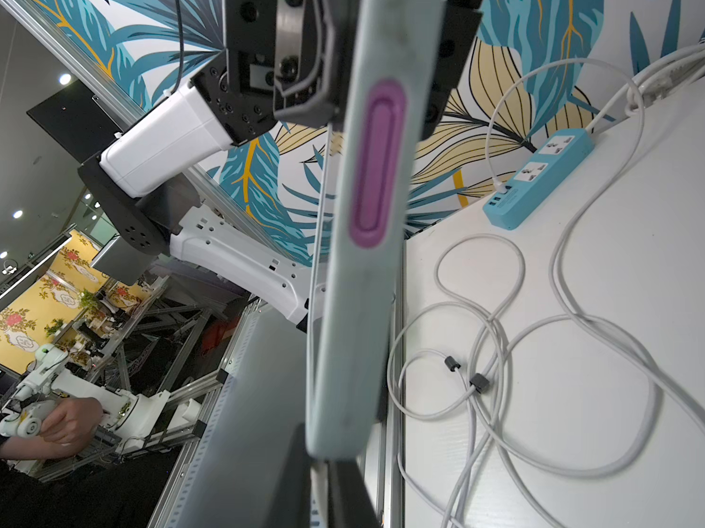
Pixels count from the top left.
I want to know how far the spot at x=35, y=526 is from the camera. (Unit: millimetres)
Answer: 700
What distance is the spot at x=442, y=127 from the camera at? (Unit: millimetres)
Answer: 590
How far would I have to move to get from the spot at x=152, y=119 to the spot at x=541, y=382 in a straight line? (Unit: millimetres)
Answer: 450
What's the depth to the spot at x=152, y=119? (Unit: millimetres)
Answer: 284
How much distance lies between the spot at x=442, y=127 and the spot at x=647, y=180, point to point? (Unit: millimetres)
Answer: 292
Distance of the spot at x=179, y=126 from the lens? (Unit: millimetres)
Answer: 280
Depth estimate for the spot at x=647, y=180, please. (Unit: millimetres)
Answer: 406
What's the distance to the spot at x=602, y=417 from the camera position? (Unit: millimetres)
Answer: 296
